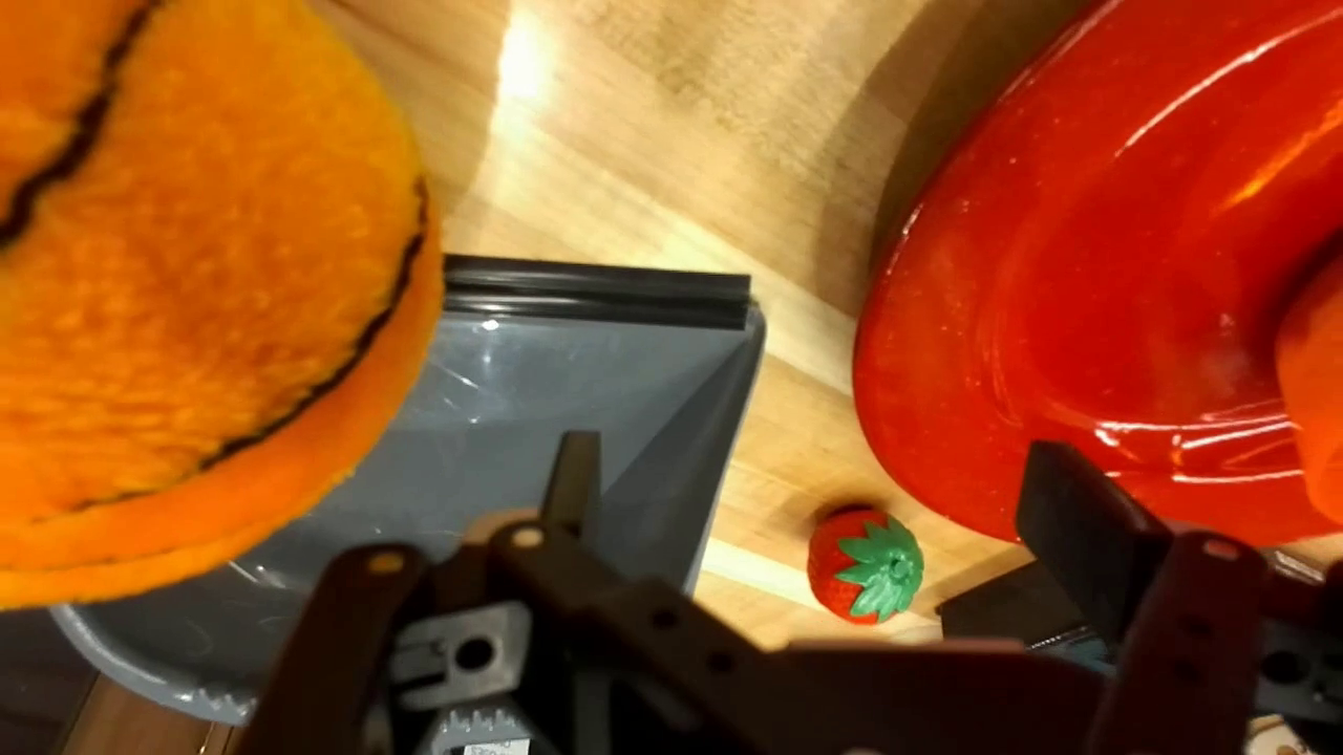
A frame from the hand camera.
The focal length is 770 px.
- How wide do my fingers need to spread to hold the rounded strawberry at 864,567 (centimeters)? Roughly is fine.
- For the rounded strawberry at 864,567, the width is 4cm.
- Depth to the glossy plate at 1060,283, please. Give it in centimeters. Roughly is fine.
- Measured from the camera, the glossy plate at 1060,283 is 21cm away.
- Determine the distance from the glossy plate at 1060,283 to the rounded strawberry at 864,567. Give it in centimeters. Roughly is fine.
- Going straight from the glossy plate at 1060,283 to the rounded strawberry at 864,567 covers 13cm.
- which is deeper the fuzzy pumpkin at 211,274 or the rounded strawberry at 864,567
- Of the pair the fuzzy pumpkin at 211,274 and the rounded strawberry at 864,567, the one farther out is the rounded strawberry.
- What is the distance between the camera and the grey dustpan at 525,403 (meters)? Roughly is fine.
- The grey dustpan at 525,403 appears at a camera distance of 0.25m.
